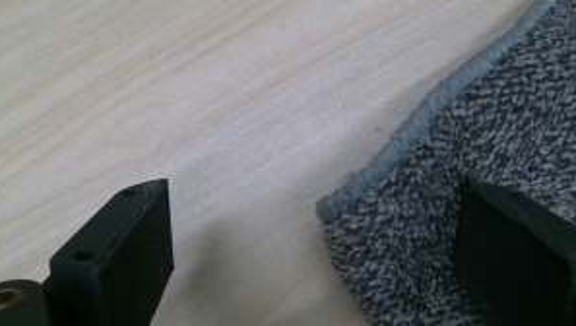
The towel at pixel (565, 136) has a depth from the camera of 94 mm.
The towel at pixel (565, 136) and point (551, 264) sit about 40 mm from each other.
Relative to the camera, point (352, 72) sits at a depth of 122 mm.
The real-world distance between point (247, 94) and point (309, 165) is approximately 28 mm.
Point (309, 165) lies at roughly 115 mm from the camera.
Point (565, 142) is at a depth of 94 mm.
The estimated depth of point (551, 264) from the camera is 67 mm.
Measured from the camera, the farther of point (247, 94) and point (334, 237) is point (247, 94).
